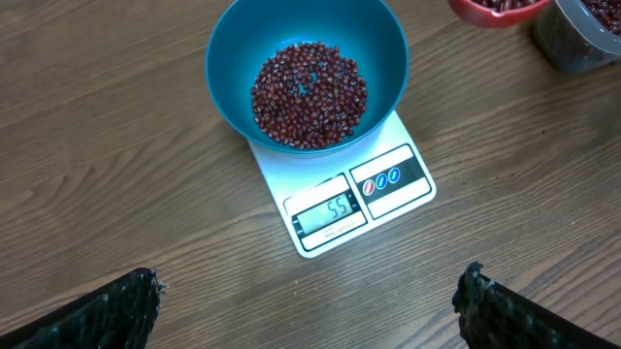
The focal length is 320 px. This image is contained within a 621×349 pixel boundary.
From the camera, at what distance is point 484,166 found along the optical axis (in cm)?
33.5

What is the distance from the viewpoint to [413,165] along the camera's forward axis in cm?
31.9

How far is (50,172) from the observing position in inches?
13.78

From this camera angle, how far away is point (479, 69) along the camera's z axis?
0.363 metres

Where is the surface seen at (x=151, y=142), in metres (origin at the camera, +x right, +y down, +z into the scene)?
(-0.181, -0.036, 0.355)

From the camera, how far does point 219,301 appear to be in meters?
0.311

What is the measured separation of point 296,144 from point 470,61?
23.4 cm

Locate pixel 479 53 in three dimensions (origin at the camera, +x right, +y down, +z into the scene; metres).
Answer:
(0.198, -0.143, 0.368)

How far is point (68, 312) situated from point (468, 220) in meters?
0.333

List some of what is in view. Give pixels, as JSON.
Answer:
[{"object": "clear tub", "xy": [582, 34]}]

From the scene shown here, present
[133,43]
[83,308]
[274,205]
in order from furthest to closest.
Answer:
[133,43] → [274,205] → [83,308]

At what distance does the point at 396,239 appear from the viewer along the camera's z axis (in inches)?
12.58

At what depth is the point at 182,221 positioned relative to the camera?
33.1cm

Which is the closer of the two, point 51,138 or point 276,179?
point 276,179

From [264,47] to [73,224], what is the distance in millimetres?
277

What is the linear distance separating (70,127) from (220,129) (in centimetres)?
17.8

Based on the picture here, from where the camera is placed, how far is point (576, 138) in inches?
13.35
